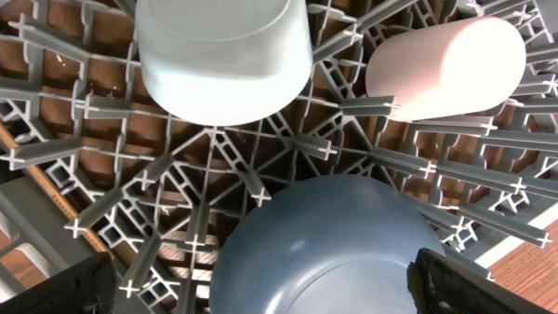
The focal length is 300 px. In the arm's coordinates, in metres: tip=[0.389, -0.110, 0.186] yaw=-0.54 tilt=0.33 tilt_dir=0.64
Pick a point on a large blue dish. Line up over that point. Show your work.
Large blue dish: pixel (336, 261)
Going straight down, the gripper lands at: (232, 180)
Error right in the picture ≈ 0.062 m
Error up in the picture ≈ -0.037 m
Picture right, in the arm's axes = (cos(yaw), sin(yaw)) = (cos(-0.54), sin(-0.54)) = (0.858, -0.514)
Picture up, in the arm's axes = (-sin(yaw), cos(yaw)) = (0.514, 0.858)
Move = error right × picture right + error up × picture up = 0.062 × (0.858, -0.514) + (-0.037) × (0.514, 0.858) = (0.034, -0.064) m
Goal = tip + move = (0.389, -0.110) + (0.034, -0.064) = (0.423, -0.174) m
Distance to move = √(0.034² + (-0.064)²) = 0.072 m
Lined up before moving (within 0.02 m)? 0.072 ≥ 0.02, so no
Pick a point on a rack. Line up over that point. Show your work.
Rack: pixel (195, 186)
Going straight down, the gripper lands at: (232, 180)
Error right in the picture ≈ -0.032 m
Error up in the picture ≈ -0.004 m
Picture right, in the arm's axes = (cos(yaw), sin(yaw)) = (cos(-0.54), sin(-0.54)) = (0.858, -0.514)
Picture up, in the arm's axes = (-sin(yaw), cos(yaw)) = (0.514, 0.858)
Move = error right × picture right + error up × picture up = -0.032 × (0.858, -0.514) + (-0.004) × (0.514, 0.858) = (-0.030, 0.013) m
Goal = tip + move = (0.389, -0.110) + (-0.030, 0.013) = (0.359, -0.097) m
Distance to move = √((-0.030)² + 0.013²) = 0.033 m
Lined up before moving (within 0.02 m)? 0.033 ≥ 0.02, so no
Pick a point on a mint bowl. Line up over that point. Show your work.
Mint bowl: pixel (223, 47)
Going straight down, the gripper lands at: (232, 180)
Error right in the picture ≈ -0.009 m
Error up in the picture ≈ 0.089 m
Picture right, in the arm's axes = (cos(yaw), sin(yaw)) = (cos(-0.54), sin(-0.54)) = (0.858, -0.514)
Picture up, in the arm's axes = (-sin(yaw), cos(yaw)) = (0.514, 0.858)
Move = error right × picture right + error up × picture up = -0.009 × (0.858, -0.514) + 0.089 × (0.514, 0.858) = (0.038, 0.081) m
Goal = tip + move = (0.389, -0.110) + (0.038, 0.081) = (0.427, -0.029) m
Distance to move = √(0.038² + 0.081²) = 0.089 m
Lined up before moving (within 0.02 m)? 0.089 ≥ 0.02, so no
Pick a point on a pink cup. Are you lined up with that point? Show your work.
Pink cup: pixel (446, 64)
Going straight down, the gripper lands at: (232, 180)
Error right in the picture ≈ 0.128 m
Error up in the picture ≈ 0.087 m
Picture right, in the arm's axes = (cos(yaw), sin(yaw)) = (cos(-0.54), sin(-0.54)) = (0.858, -0.514)
Picture up, in the arm's axes = (-sin(yaw), cos(yaw)) = (0.514, 0.858)
Move = error right × picture right + error up × picture up = 0.128 × (0.858, -0.514) + 0.087 × (0.514, 0.858) = (0.155, 0.009) m
Goal = tip + move = (0.389, -0.110) + (0.155, 0.009) = (0.544, -0.101) m
Distance to move = √(0.155² + 0.009²) = 0.155 m
Lined up (within 0.02 m)? 0.155 ≥ 0.02, so no
